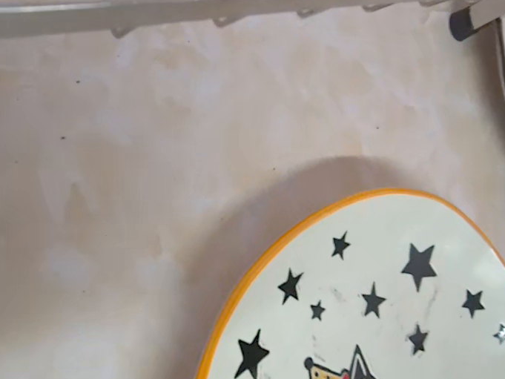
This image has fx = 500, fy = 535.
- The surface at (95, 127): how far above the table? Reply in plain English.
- Measured up from the table, the surface at (95, 127) is at 0.000 m.
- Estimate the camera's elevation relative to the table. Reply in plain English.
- The lens's height over the table is 0.179 m.
